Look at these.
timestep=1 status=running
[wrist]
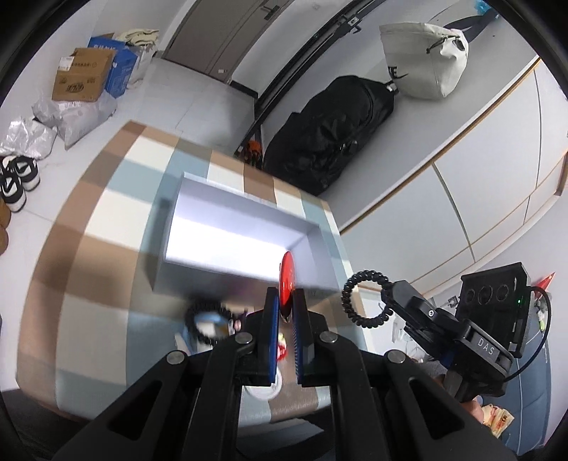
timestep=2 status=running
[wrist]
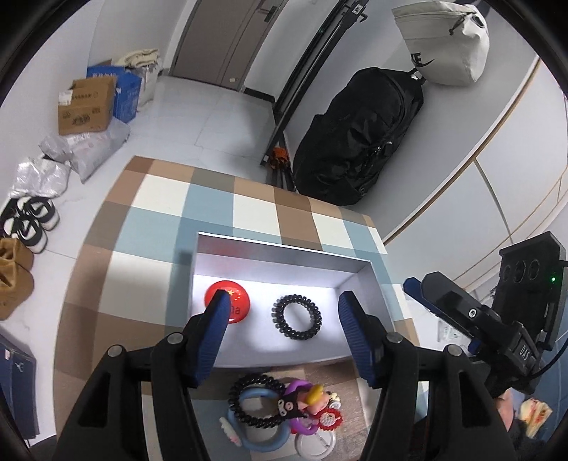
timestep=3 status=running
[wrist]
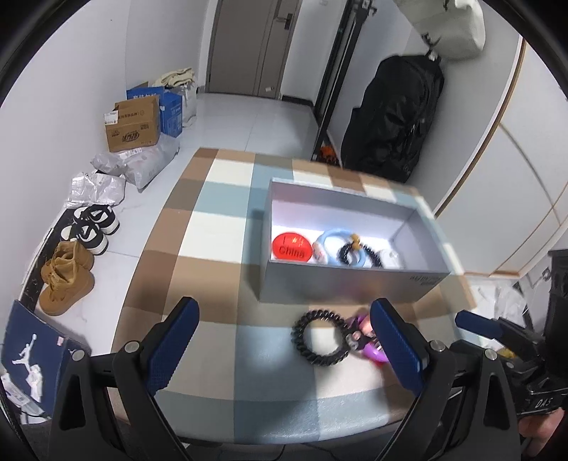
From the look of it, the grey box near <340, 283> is 16.6 centimeters from the camera.
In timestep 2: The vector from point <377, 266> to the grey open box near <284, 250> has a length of 21.3 centimeters.
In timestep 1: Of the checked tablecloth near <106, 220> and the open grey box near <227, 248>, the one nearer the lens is the checked tablecloth.
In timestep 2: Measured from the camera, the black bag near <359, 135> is 43.5 centimeters away.
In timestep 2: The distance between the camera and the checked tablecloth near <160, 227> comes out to 20.7 centimeters.
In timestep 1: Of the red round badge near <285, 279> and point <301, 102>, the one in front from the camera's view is the red round badge near <285, 279>.
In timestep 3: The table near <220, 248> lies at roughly 21.2 centimeters from the camera.
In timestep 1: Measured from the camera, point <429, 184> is 47.2 centimeters away.
